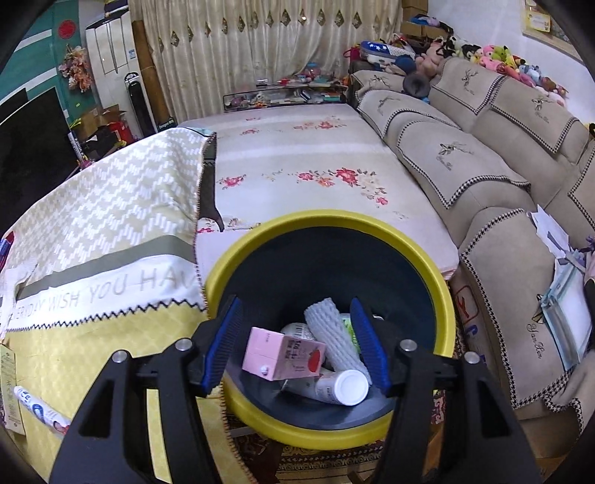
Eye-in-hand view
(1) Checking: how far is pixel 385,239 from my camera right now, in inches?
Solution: That's 9 in.
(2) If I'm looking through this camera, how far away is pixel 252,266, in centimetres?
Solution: I'd estimate 24 cm.
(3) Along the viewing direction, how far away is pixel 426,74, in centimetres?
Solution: I'd say 134 cm.
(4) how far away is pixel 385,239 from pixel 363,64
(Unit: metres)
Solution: About 2.15 m.
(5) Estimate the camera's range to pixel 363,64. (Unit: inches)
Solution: Depth: 61 in.
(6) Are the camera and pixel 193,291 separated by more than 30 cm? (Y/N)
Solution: N
